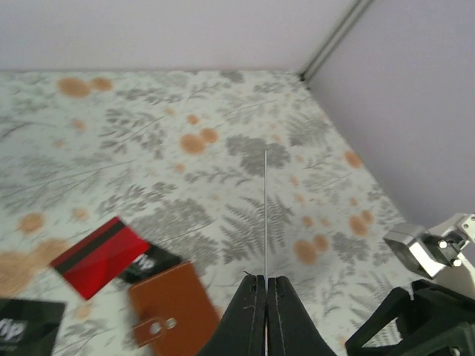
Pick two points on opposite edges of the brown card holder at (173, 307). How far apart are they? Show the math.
Actual size ≈ 8.4 cm
Opposite edges: (133, 334), (209, 299)
Size in the image = √((209 − 133)² + (334 − 299)²) = 84 px
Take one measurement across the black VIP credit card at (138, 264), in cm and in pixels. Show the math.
Actual size ≈ 5.8 cm
Opposite edges: (120, 274), (168, 251)
Size in the image = √((168 − 120)² + (274 − 251)²) = 53 px
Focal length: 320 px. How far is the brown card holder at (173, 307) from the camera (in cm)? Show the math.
Distance = focal length × actual size ÷ size in the image = 320 × 8.4 ÷ 84 = 32.0 cm
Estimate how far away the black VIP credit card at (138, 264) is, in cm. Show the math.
Distance = focal length × actual size ÷ size in the image = 320 × 5.8 ÷ 53 = 35.0 cm
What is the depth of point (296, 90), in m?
0.75
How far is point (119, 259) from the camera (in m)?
0.35
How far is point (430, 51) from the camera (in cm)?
63.6
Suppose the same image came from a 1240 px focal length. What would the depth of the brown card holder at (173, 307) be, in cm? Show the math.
Distance = focal length × actual size ÷ size in the image = 1240 × 8.4 ÷ 84 = 124.0 cm
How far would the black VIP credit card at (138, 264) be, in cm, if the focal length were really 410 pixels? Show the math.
Distance = focal length × actual size ÷ size in the image = 410 × 5.8 ÷ 53 = 44.9 cm
